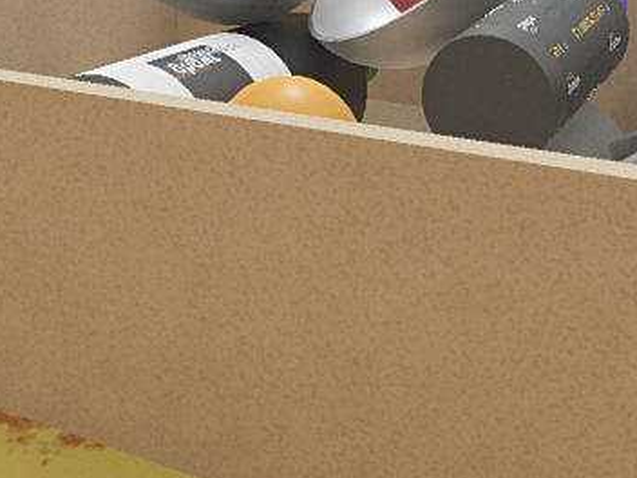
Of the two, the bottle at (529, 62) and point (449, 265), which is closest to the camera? Point (449, 265) is closest.
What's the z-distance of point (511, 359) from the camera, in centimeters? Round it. Roughly 36 centimetres from the viewpoint.
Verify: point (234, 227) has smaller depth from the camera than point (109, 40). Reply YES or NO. YES
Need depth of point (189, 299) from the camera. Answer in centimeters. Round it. That's 43 centimetres.
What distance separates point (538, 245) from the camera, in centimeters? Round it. It's 34 centimetres away.
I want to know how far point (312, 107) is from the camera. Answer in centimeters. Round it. Looks like 49 centimetres.
